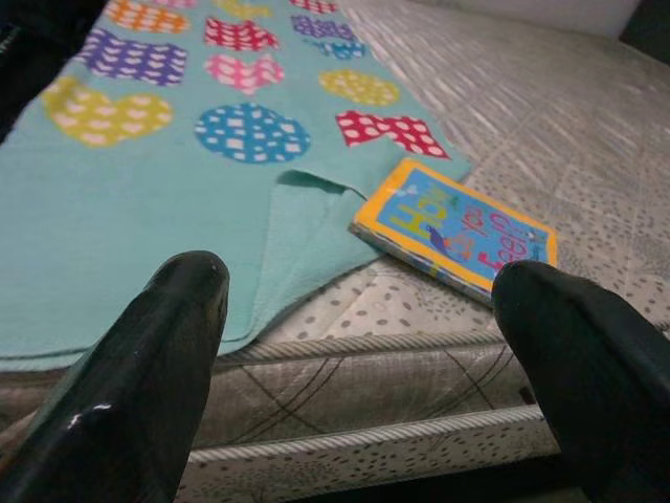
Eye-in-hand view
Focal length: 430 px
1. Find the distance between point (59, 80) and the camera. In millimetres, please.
Looking through the camera, point (59, 80) is about 431 millimetres away.
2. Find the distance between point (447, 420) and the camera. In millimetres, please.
Looking through the camera, point (447, 420) is about 322 millimetres away.
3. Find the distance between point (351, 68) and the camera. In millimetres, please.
Looking through the camera, point (351, 68) is about 700 millimetres away.
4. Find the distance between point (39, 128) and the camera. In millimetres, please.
Looking through the camera, point (39, 128) is about 383 millimetres away.
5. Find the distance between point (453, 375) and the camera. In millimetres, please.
Looking through the camera, point (453, 375) is about 305 millimetres away.
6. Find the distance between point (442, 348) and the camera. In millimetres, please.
Looking through the camera, point (442, 348) is about 303 millimetres away.
